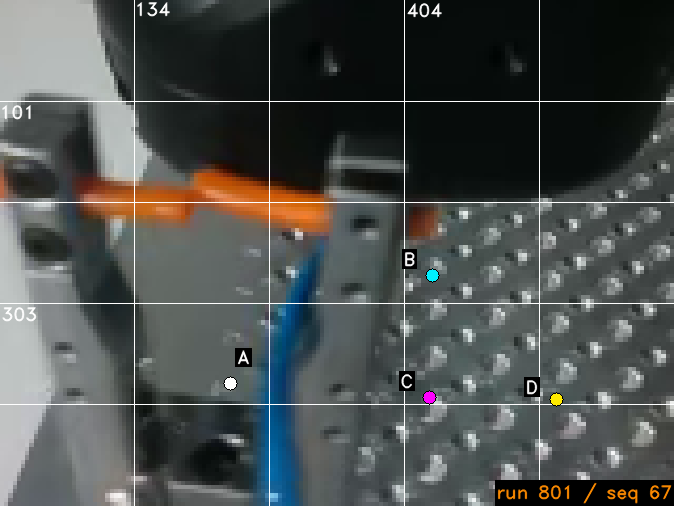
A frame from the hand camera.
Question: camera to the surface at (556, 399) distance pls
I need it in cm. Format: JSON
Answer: {"value_cm": 25.5}

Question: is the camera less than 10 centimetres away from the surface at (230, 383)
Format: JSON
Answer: {"value": false}

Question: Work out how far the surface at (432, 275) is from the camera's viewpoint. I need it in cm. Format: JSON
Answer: {"value_cm": 29.6}

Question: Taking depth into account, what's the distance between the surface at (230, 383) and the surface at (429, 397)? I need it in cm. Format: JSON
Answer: {"value_cm": 6.0}

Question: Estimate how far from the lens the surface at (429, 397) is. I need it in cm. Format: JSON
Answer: {"value_cm": 25.3}

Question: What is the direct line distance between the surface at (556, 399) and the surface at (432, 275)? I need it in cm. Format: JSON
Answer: {"value_cm": 6.4}

